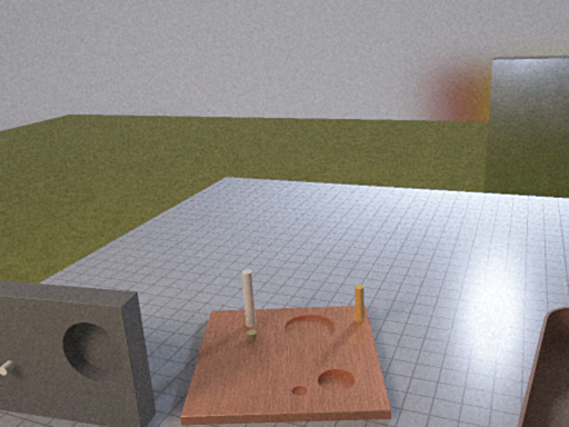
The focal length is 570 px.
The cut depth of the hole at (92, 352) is 1.4 centimeters.
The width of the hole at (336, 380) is 3.1 centimeters.
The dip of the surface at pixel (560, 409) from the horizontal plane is 0 deg.
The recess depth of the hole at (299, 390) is 0.3 centimeters.
